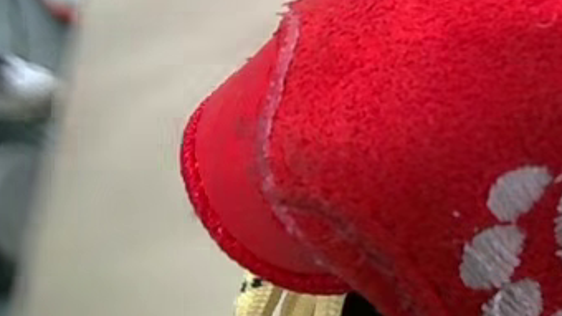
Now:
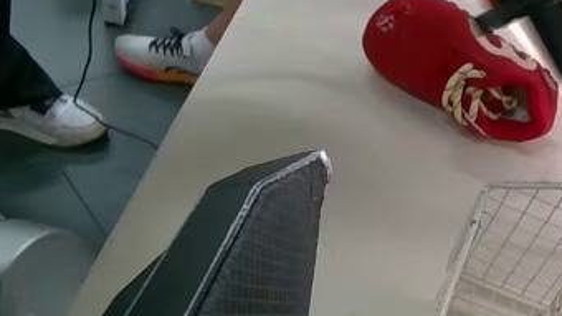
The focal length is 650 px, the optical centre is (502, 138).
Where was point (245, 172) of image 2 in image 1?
on the gripper
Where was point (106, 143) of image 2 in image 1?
hidden
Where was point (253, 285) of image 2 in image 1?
on the gripper
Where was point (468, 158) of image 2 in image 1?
out of view
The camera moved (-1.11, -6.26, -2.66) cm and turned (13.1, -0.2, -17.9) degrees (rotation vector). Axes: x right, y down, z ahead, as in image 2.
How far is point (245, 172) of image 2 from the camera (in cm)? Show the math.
Match in image 1: it moves with the camera, so can't triangulate
Depth by eye ≈ 8.4 cm
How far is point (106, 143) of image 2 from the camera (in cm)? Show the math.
Match in image 1: hidden, so can't triangulate
Depth by eye ≈ 115.4 cm
